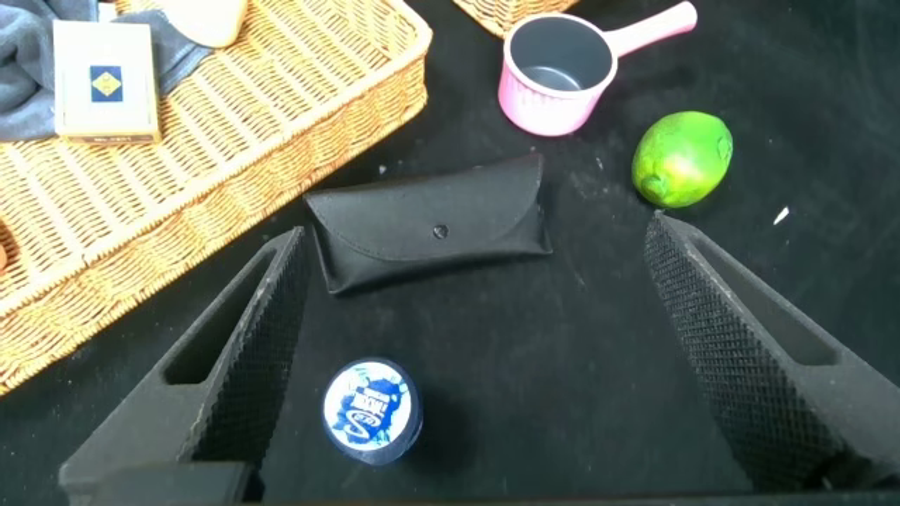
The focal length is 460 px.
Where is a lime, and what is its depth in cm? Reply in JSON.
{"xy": [682, 156], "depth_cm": 31.5}
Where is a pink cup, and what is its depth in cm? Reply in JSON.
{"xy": [560, 54], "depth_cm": 38.6}
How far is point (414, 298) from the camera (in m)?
0.32
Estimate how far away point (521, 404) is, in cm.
29.3
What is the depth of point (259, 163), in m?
0.29
